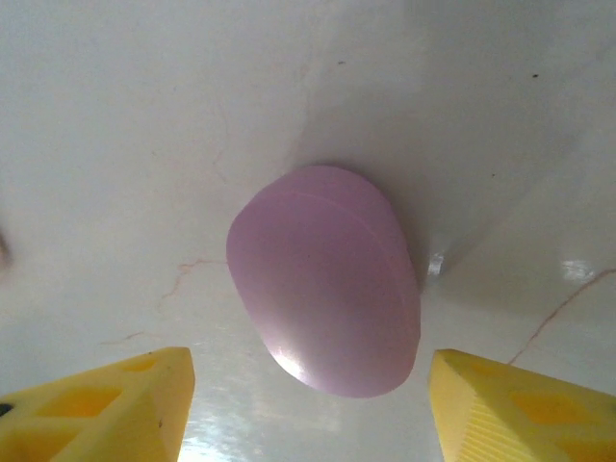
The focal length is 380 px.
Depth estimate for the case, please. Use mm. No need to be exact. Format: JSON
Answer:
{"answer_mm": 85}
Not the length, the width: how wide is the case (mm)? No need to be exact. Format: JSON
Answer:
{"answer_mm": 44}
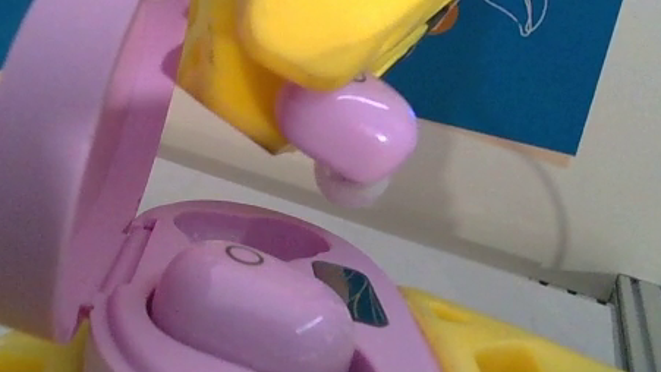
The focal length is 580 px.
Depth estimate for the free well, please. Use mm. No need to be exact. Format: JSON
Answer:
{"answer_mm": 100}
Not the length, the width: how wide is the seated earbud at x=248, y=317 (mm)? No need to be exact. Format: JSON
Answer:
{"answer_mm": 14}
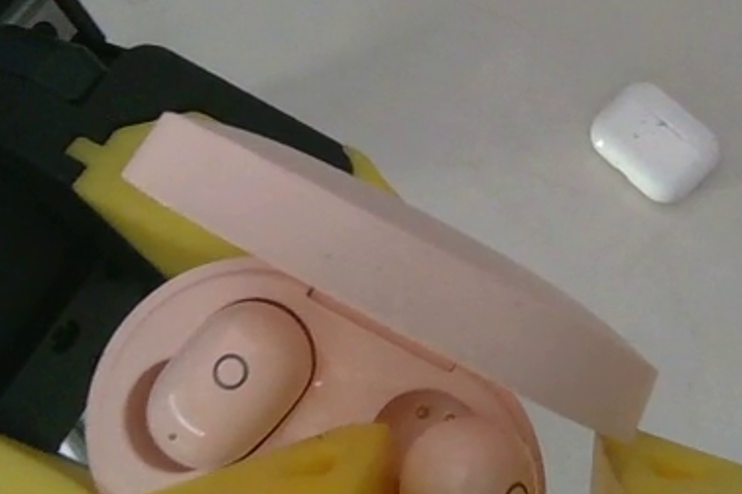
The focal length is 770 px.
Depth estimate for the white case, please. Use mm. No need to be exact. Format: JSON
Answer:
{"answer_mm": 372}
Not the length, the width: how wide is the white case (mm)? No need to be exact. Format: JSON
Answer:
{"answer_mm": 58}
